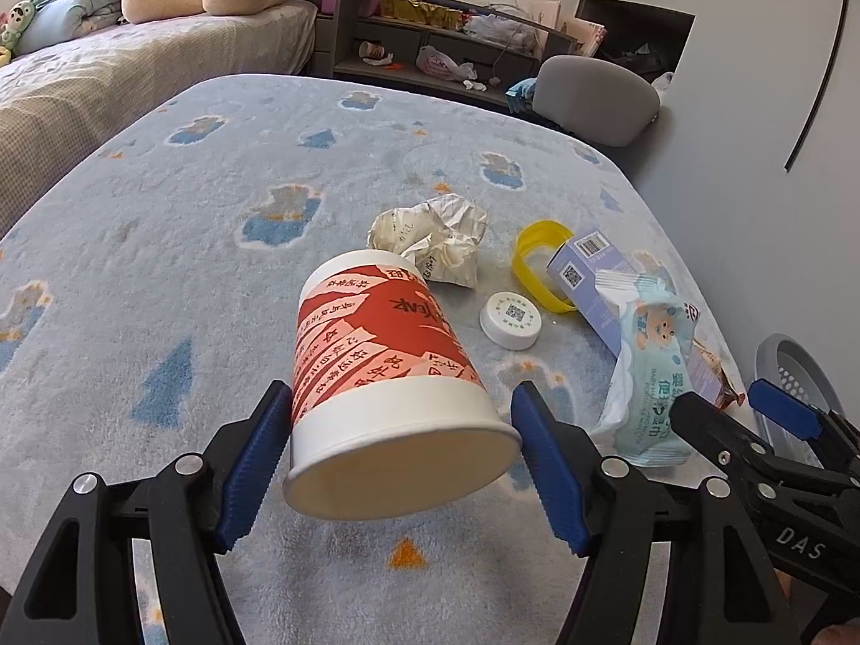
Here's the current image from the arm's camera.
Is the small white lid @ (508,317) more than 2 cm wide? yep
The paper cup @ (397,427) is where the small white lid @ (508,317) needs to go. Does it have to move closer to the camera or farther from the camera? closer
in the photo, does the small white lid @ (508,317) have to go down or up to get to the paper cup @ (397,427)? down
